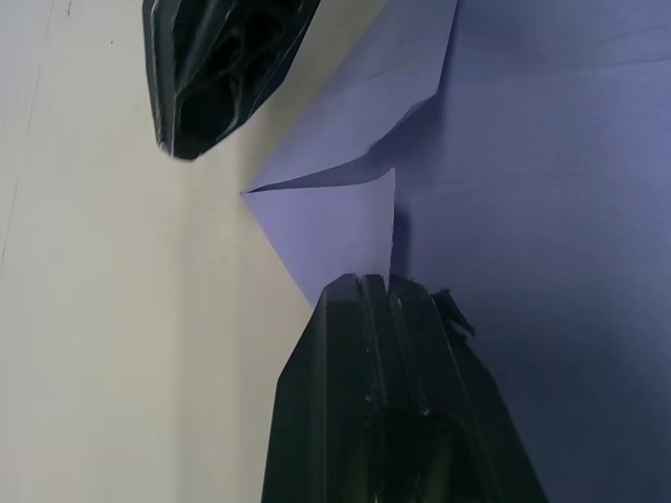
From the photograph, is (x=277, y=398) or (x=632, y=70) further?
(x=632, y=70)

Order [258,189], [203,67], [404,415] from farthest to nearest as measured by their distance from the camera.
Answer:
[258,189] → [203,67] → [404,415]

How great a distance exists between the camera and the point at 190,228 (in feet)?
0.439

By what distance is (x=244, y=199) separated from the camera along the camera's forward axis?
0.124 meters

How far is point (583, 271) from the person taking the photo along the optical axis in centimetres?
8.3

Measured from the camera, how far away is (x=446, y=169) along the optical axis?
0.319ft

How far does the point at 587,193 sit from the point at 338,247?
5.6 centimetres

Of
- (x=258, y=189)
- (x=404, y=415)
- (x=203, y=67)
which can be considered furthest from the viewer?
(x=258, y=189)

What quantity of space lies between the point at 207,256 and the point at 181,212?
2.1cm

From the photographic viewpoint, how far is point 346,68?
0.116 meters

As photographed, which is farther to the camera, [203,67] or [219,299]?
[219,299]

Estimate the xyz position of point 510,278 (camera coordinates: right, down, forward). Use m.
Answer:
(0.037, 0.006, 0.088)

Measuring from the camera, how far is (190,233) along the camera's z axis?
0.133 m

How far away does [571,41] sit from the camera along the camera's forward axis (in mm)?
94

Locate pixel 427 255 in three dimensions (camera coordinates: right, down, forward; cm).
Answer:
(2.1, 0.1, 9.4)

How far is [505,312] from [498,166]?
0.109 ft

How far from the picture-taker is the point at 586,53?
93 millimetres

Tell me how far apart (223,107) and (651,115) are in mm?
89

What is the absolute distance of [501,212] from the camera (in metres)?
0.092

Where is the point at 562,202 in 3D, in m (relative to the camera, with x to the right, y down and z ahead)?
(0.048, -0.010, 0.088)

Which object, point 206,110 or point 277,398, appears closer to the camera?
point 277,398

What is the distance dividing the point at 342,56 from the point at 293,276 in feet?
0.212
